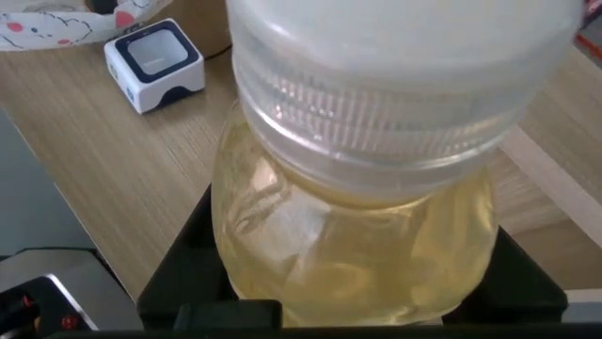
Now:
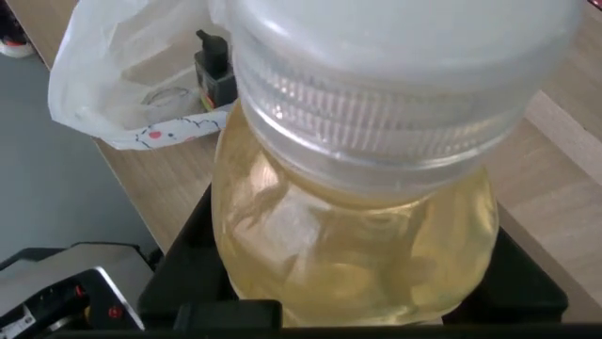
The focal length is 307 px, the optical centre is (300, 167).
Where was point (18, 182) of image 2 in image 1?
out of view
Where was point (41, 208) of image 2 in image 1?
out of view
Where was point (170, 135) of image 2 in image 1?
[39, 35]
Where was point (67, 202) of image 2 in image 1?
out of view
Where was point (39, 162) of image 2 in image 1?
out of view
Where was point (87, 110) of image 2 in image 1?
out of view
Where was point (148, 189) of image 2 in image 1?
[22, 95]
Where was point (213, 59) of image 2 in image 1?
out of view
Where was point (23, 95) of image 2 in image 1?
out of view
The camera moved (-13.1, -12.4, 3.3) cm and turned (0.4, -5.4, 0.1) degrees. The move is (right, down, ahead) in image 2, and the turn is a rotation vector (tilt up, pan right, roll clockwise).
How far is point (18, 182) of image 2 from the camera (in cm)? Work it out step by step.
Same point in image 1: out of view, so can't triangulate
Depth ≈ 105.2 cm
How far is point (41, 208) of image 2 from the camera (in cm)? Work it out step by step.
Same point in image 1: out of view, so can't triangulate
Depth ≈ 103.2 cm
